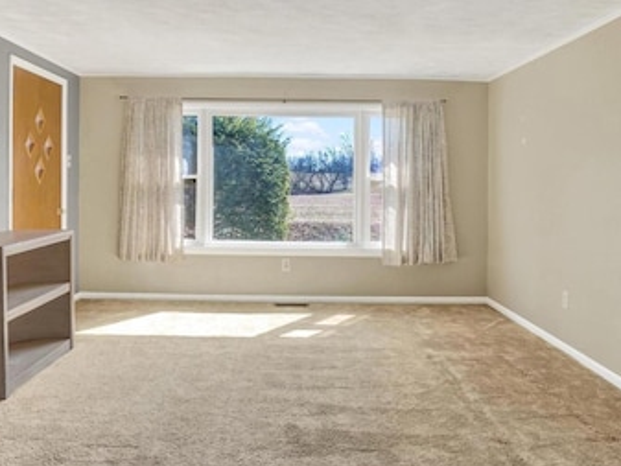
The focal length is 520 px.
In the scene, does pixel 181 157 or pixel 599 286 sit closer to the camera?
pixel 599 286

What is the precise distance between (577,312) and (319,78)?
123 inches

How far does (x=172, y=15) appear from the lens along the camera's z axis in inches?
128

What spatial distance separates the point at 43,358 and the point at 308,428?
1871mm

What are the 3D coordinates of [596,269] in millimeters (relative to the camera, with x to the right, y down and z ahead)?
(1896, 235, 3511)

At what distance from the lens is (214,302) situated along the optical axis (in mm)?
5258

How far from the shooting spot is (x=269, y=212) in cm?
545

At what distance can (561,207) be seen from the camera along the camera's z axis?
3940 millimetres

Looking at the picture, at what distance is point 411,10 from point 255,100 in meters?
2.41

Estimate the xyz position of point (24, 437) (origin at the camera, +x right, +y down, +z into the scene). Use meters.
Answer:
(-1.36, 0.97, 2.48)

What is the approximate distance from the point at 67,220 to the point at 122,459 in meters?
3.28

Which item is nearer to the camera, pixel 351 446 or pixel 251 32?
pixel 351 446

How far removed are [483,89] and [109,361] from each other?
431 cm

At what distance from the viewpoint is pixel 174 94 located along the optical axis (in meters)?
5.13

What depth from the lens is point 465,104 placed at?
5.27m

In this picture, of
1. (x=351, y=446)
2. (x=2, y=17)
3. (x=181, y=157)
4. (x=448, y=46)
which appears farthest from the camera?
(x=181, y=157)

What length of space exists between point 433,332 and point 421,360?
0.74 metres

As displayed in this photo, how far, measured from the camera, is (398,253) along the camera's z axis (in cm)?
523

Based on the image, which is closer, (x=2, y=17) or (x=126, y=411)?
(x=126, y=411)

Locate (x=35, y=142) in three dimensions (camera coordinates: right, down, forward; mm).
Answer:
(-2340, -776, 4293)

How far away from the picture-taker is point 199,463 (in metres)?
2.29

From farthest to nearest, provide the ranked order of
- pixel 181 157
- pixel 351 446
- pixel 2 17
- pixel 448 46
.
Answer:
1. pixel 181 157
2. pixel 448 46
3. pixel 2 17
4. pixel 351 446

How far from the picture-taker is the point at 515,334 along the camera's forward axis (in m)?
4.35
